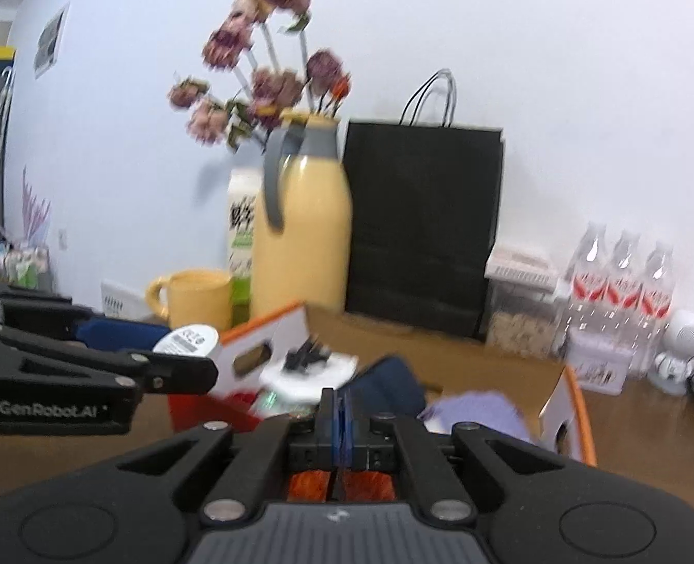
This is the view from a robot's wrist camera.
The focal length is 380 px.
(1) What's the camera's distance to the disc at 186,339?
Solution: The distance between the lens and the disc at 186,339 is 183mm.
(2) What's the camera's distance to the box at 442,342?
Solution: The distance between the lens and the box at 442,342 is 409mm.
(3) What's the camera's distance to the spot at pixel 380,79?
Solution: The distance between the lens and the spot at pixel 380,79 is 642mm.
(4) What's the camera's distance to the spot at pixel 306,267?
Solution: The distance between the lens and the spot at pixel 306,267 is 492mm.
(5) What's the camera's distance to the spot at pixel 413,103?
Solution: The distance between the lens and the spot at pixel 413,103 is 627mm.
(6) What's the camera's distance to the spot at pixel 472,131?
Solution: The distance between the lens and the spot at pixel 472,131 is 488mm.
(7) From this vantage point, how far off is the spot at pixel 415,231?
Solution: The image puts the spot at pixel 415,231 at a depth of 562mm.
